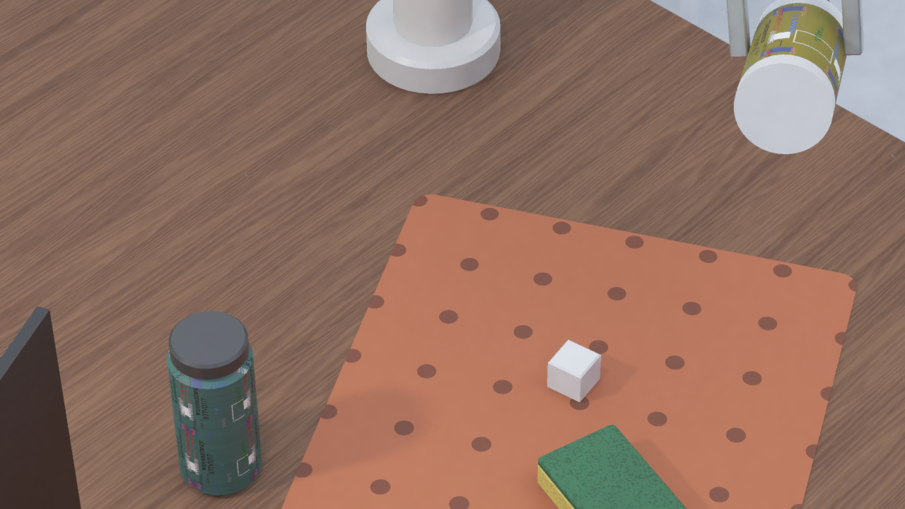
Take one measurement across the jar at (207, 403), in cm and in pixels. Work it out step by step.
Actual size ≈ 5.9 cm
Edges: (172, 407), (256, 398)
Size in pixels = √((256 - 172)² + (407 - 398)²) = 84 px
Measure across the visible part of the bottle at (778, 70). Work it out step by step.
Actual size ≈ 6.4 cm
Edges: (745, 63), (839, 85)
Size in pixels = √((839 - 745)² + (85 - 63)²) = 97 px
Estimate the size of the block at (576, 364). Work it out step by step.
Actual size ≈ 3.8 cm
Edges: (562, 394), (584, 348)
Size in pixels = √((584 - 562)² + (394 - 348)²) = 51 px
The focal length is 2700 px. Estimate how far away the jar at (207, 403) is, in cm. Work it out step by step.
Depth = focal length × actual size / size in pixels = 2700 × 5.9 / 84 = 189.6 cm
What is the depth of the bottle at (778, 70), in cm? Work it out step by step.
Depth = focal length × actual size / size in pixels = 2700 × 6.4 / 97 = 178.1 cm
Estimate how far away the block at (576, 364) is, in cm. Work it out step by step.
Depth = focal length × actual size / size in pixels = 2700 × 3.8 / 51 = 201.2 cm
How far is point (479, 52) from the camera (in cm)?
225.8
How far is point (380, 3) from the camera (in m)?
2.30
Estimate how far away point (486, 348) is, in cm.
205.9
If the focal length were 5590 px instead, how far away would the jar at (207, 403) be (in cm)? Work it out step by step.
Depth = focal length × actual size / size in pixels = 5590 × 5.9 / 84 = 392.6 cm
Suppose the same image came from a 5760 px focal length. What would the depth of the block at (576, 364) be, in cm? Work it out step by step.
Depth = focal length × actual size / size in pixels = 5760 × 3.8 / 51 = 429.2 cm
